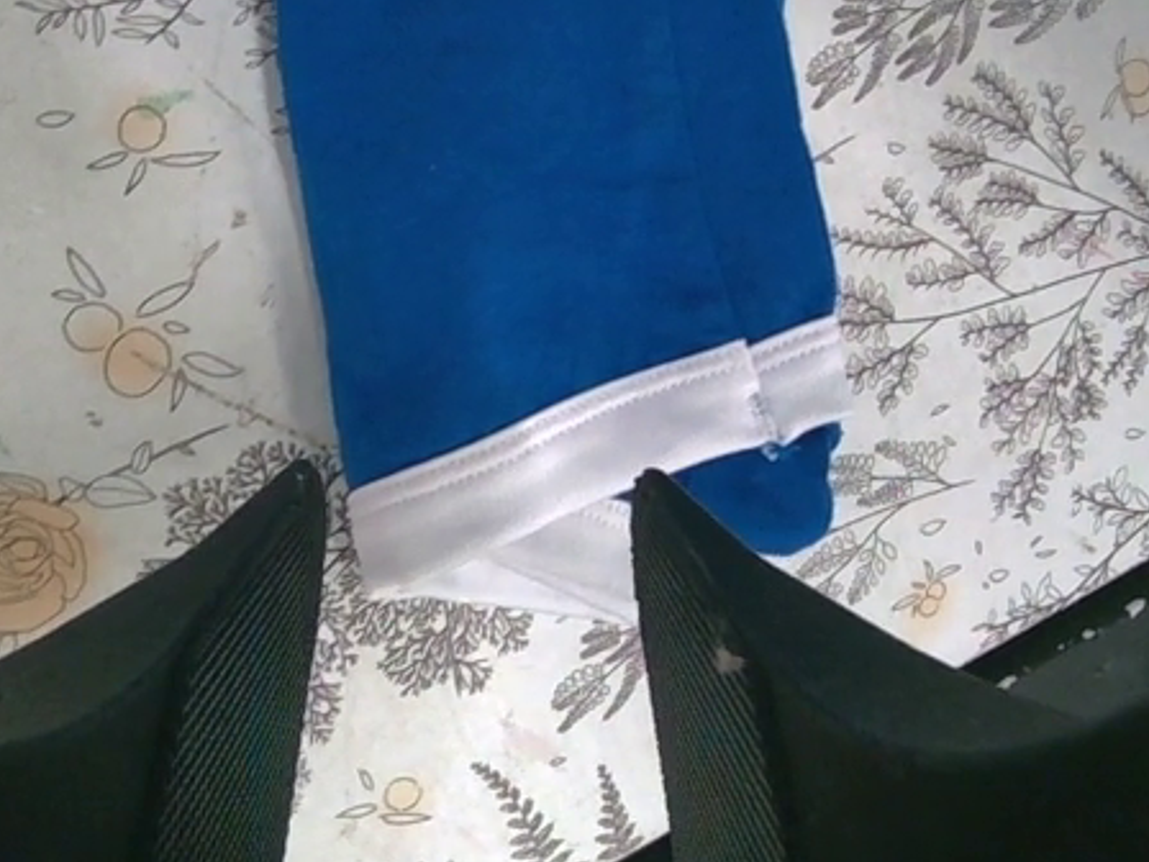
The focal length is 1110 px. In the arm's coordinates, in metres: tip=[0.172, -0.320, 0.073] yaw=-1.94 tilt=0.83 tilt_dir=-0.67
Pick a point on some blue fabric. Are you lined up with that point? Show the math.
Blue fabric: at (562, 216)
Spot straight below the gripper: (404, 434)
Offset right in the image ≈ 0.033 m
Offset up in the image ≈ 0.039 m
Image right, in the arm's axes = (cos(yaw), sin(yaw)) = (cos(-1.94), sin(-1.94)) = (-0.361, -0.933)
Image up, in the arm's axes = (-sin(yaw), cos(yaw)) = (0.933, -0.361)
Move = offset right × image right + offset up × image up = 0.033 × (-0.361, -0.933) + 0.039 × (0.933, -0.361) = (0.024, -0.045) m
Target = tip + move = (0.172, -0.320) + (0.024, -0.045) = (0.196, -0.365) m
Distance to move = √(0.024² + (-0.045)²) = 0.051 m
Lined up (within 0.02 m)? 0.051 ≥ 0.02, so no
